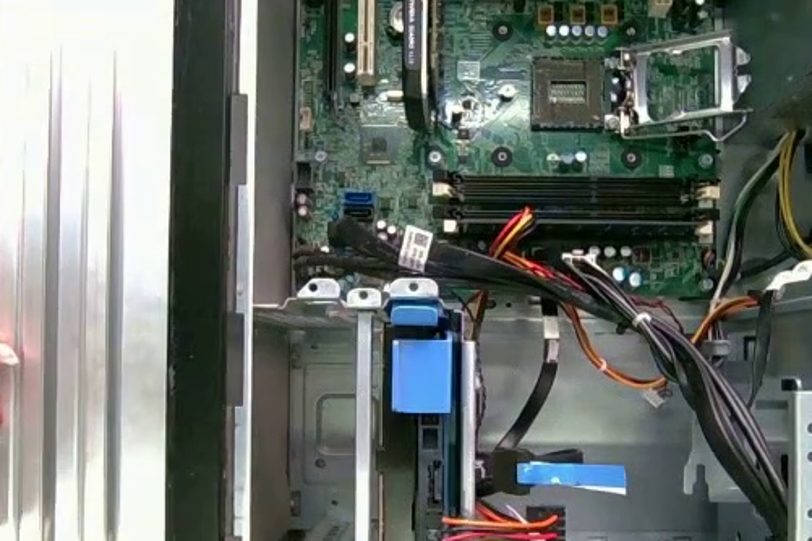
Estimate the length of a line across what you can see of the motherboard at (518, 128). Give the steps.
Physical size ≈ 23.2 cm
Edges: (297, 128), (702, 128)
Size in the image = 702 - 297 = 405 px
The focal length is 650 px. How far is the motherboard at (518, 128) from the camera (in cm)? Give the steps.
Distance = focal length · physical size / size in the image = 650 · 23.2 / 405 = 37.2 cm
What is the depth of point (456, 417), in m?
0.24
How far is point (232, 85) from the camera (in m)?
0.22
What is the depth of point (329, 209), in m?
0.37
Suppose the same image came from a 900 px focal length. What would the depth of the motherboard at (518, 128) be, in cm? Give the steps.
Distance = focal length · physical size / size in the image = 900 · 23.2 / 405 = 51.6 cm
